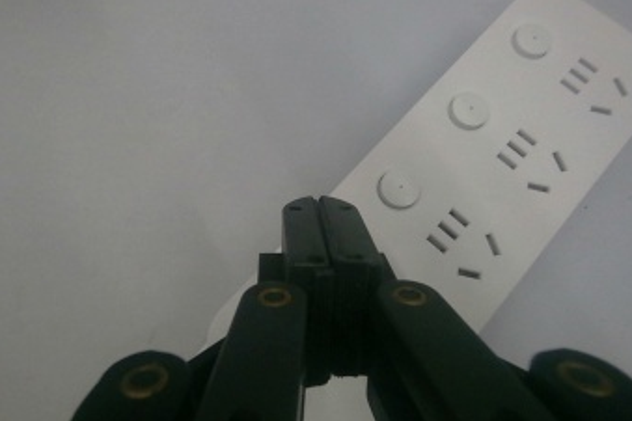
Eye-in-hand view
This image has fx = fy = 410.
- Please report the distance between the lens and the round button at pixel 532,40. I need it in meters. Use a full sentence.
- Along the camera's viewing axis, the round button at pixel 532,40 is 0.161m out.
